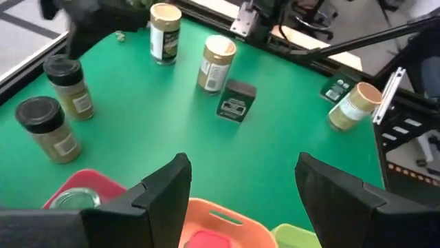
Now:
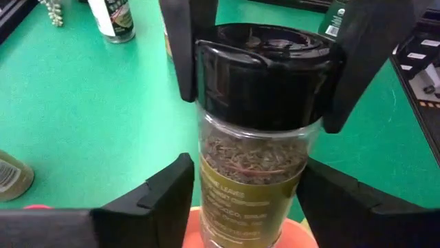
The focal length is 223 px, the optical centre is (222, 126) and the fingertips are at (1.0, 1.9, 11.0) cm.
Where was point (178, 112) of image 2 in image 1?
[190, 122]
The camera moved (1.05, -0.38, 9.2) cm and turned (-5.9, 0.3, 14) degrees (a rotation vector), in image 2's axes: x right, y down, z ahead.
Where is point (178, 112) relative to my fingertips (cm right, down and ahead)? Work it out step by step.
Match in image 1: (190, 122)
Lens distortion: small
Without the rotation = (190, 122) rotated by (5.9, -0.3, -14) degrees = (186, 107)
Disparity in x = 186 - 178 = 8 px, too small to triangulate
Depth by eye ≈ 33.9 cm
Right of the camera ≈ -6.6 cm
Down from the camera ≈ -2.0 cm
From the fingertips = (right, down, depth) - fingertips = (-6.6, -2.0, 33.9) - (1.0, 1.9, 11.0) = (-7.6, -3.9, 22.9) cm
Is that point where the fingertips would close? no
